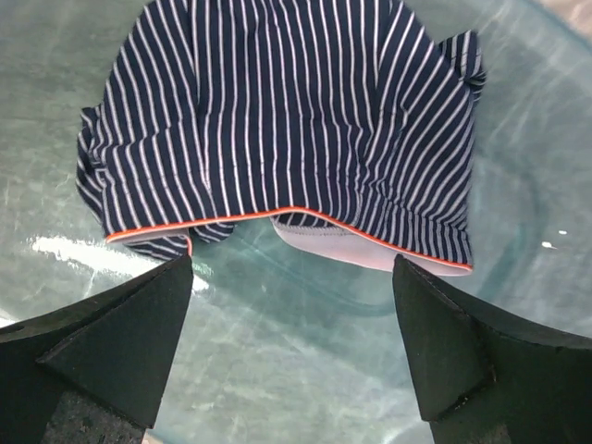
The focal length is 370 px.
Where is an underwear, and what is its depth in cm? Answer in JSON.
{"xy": [288, 121], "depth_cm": 17.2}
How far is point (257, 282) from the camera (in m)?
0.26
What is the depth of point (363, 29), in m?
0.17
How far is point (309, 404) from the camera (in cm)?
27.1
